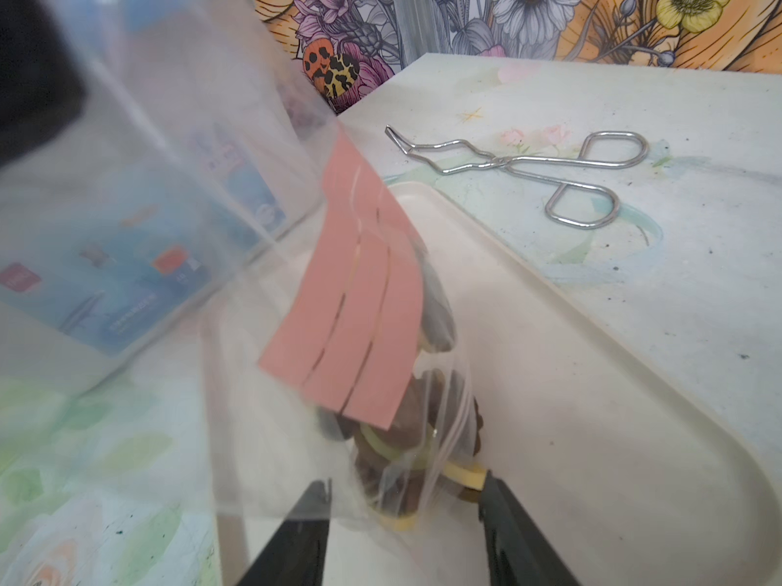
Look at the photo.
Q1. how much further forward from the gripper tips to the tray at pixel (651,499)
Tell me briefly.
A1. Close to 2.5 cm.

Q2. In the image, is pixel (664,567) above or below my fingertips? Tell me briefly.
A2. Pixel (664,567) appears below the fingertips in the image.

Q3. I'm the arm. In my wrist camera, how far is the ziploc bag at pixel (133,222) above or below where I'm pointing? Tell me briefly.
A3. Offset is 3.5 cm up.

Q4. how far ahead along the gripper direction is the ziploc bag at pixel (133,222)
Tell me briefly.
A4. 16.4 cm along the approach axis.

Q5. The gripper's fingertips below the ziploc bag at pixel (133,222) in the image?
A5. Yes.

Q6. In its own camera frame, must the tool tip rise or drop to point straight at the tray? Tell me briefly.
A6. In the picture, down.

